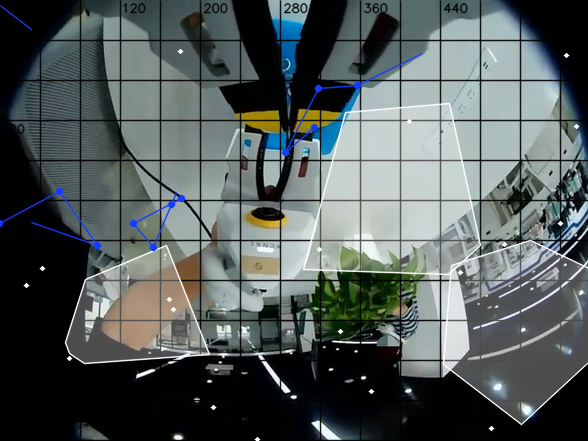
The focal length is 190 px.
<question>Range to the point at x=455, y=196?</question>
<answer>495 mm</answer>
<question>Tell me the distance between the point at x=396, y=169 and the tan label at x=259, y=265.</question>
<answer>389 mm</answer>
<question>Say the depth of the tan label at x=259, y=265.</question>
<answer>120 mm</answer>
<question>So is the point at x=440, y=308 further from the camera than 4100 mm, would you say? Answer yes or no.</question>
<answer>no</answer>
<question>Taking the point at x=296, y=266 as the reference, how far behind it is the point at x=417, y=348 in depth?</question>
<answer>2004 mm</answer>
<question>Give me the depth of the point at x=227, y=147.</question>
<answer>294 mm</answer>
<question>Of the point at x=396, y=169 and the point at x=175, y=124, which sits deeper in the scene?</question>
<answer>the point at x=396, y=169</answer>
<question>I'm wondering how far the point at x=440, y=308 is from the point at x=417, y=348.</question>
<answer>811 mm</answer>
